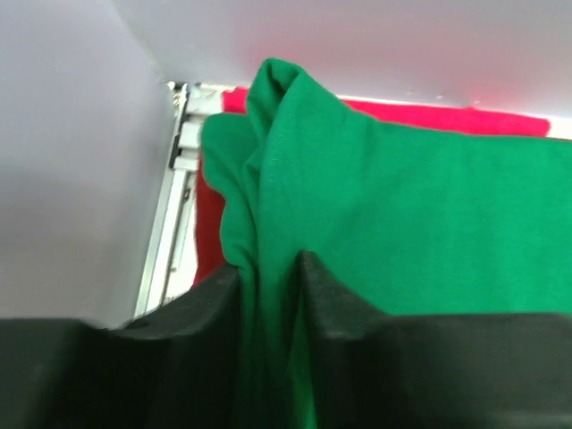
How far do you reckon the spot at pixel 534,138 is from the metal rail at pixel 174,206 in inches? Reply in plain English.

Around 9.7 inches.

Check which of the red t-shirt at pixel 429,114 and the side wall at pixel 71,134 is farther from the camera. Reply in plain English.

The red t-shirt is further.

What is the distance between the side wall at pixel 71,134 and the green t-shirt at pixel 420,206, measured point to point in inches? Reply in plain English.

Roughly 7.1 inches in a straight line.

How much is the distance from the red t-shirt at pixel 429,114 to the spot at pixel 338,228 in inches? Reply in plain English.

4.5 inches or so.

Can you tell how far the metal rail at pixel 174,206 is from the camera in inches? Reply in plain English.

Looks like 10.4 inches.

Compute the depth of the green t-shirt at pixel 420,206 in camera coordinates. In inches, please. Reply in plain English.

7.6 inches from the camera.

